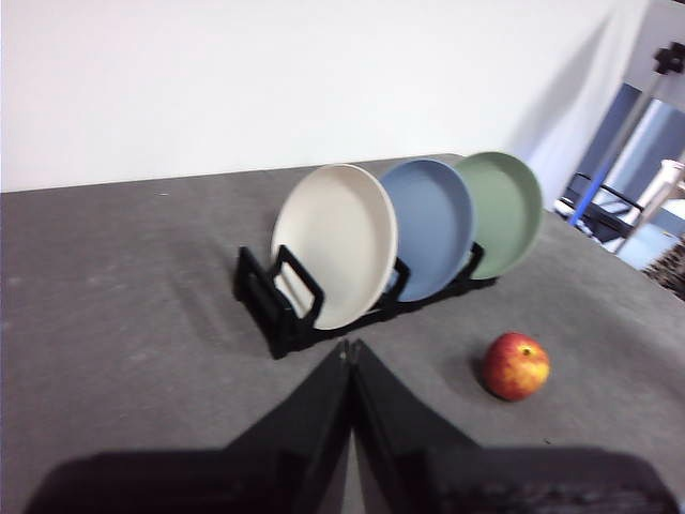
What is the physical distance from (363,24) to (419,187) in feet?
1.139

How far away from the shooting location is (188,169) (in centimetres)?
82.7

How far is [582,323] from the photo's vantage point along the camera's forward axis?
29.75 inches

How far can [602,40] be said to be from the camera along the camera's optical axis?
1.259 meters

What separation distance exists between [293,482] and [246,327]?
53.8 cm

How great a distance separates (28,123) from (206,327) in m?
0.373

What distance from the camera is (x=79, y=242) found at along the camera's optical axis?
635mm

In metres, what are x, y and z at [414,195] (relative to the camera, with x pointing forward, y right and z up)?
(0.689, 0.091, 0.089)

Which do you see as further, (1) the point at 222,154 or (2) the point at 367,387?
(1) the point at 222,154

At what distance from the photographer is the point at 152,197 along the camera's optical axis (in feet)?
2.474

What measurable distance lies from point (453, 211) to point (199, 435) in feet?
1.325

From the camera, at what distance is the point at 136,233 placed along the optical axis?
67.5 cm

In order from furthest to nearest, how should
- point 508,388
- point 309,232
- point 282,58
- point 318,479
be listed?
point 282,58 → point 309,232 → point 508,388 → point 318,479

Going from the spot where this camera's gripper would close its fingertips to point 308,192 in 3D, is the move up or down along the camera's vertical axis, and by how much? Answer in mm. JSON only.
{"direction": "up", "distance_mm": 113}

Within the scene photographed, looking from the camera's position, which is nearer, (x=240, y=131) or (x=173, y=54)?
(x=173, y=54)

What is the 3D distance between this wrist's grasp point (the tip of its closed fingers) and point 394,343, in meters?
0.502

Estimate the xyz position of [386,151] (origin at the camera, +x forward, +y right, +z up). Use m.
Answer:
(1.080, 0.081, 0.237)

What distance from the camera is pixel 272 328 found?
1.840 feet

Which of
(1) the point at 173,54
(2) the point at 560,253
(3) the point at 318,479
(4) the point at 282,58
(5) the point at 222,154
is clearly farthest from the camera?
(2) the point at 560,253

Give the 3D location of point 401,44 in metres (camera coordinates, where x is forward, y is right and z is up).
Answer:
(0.912, 0.096, 0.399)

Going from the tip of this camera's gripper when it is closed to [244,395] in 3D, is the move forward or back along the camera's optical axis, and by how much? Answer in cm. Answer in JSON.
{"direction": "forward", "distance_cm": 37.6}

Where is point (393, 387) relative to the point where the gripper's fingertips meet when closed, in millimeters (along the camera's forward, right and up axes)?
(-31, 9, 0)

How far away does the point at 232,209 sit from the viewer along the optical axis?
0.781 meters

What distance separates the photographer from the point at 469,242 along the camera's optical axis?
1.987ft

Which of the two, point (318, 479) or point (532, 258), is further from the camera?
point (532, 258)

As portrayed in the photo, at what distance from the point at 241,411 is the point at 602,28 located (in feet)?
4.191

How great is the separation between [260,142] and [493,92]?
0.598 m
